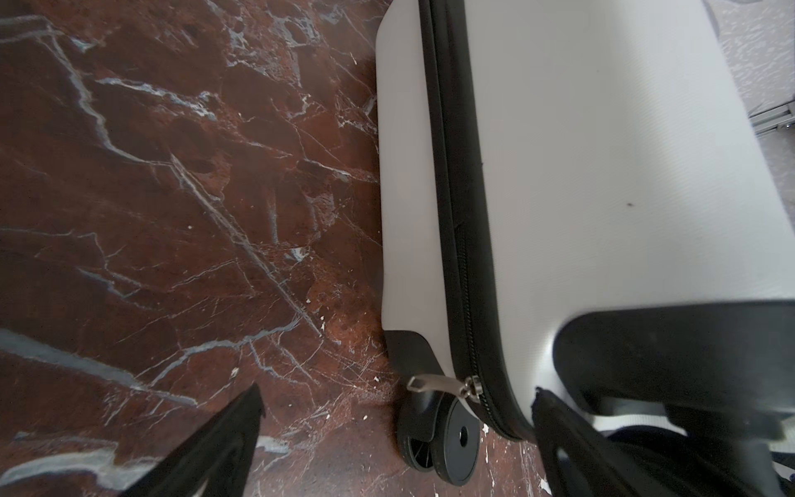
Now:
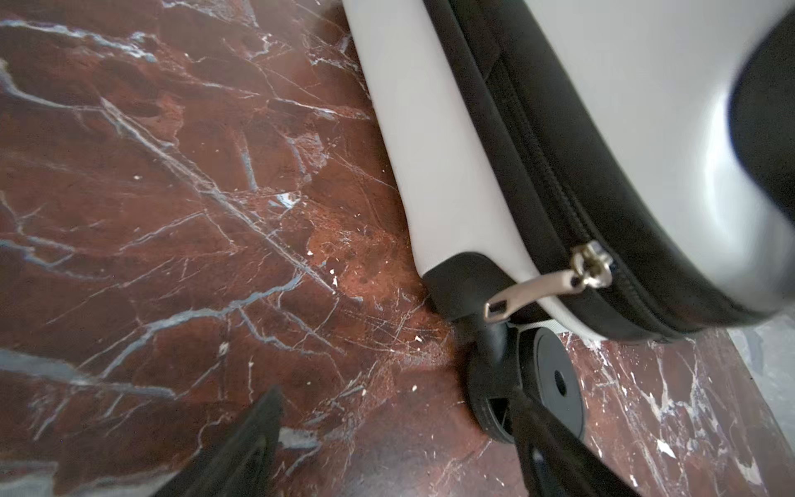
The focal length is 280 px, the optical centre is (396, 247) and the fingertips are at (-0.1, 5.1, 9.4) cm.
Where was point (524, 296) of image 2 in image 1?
[435, 384]
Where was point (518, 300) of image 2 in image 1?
[430, 385]
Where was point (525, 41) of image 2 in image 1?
[478, 226]
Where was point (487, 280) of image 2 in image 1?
[427, 356]
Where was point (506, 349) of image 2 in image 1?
[431, 403]
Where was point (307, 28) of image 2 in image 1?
[341, 89]
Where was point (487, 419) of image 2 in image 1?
[405, 450]
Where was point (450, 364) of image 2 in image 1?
[396, 402]
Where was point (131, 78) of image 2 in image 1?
[195, 135]
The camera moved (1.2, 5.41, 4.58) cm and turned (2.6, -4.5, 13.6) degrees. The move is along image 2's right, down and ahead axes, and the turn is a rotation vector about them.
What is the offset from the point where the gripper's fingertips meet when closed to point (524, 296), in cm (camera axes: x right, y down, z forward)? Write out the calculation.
Match in image 1: (435, 384)
Lens distortion: small, but non-square pixels can throw off triangulation
Estimated depth ~ 10.1 cm
Right of the camera ~ 4.6 cm
Down from the camera ~ 1.6 cm
Offset = (right, down, depth) - fingertips = (4.6, 1.6, 10.1) - (-0.1, 5.1, 9.4) = (4.7, -3.5, 0.7) cm
Between the fingers? no
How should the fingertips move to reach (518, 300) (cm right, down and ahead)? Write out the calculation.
Match in image 1: (430, 385)
Lens distortion: small, but non-square pixels can throw off triangulation
Estimated depth ~ 10.2 cm
Right of the camera = (x - centre x) * depth / focal length = (518 - 396) * 10.2 / 280 = 4.4 cm
Down from the camera = (y - centre y) * depth / focal length = (300 - 247) * 10.2 / 280 = 1.9 cm
Offset = (right, down, depth) - fingertips = (4.4, 1.9, 10.2) - (-0.1, 5.1, 9.4) = (4.5, -3.2, 0.8) cm
Between the fingers? no
